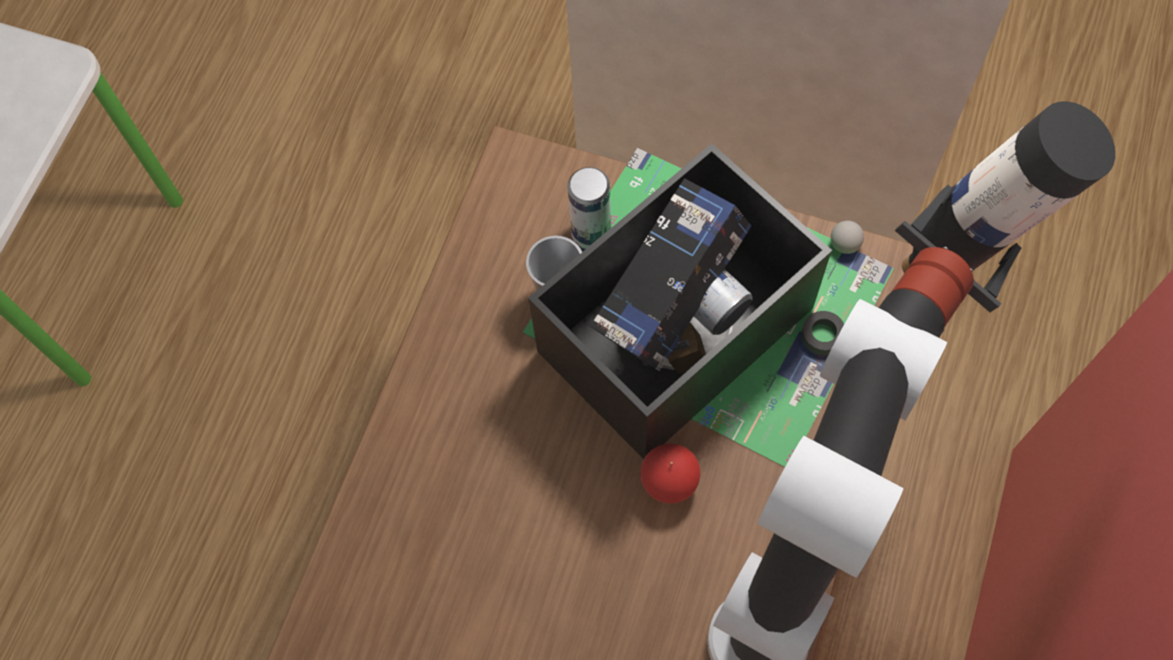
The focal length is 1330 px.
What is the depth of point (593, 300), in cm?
169.2
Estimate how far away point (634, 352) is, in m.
1.50
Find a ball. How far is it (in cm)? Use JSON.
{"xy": [847, 237], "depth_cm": 170.8}
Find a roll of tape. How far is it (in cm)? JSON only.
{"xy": [818, 320], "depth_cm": 169.0}
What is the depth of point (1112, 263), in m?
2.42
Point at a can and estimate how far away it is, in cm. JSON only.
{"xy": [589, 205], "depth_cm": 163.8}
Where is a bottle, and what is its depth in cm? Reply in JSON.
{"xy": [1021, 183], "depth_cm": 132.9}
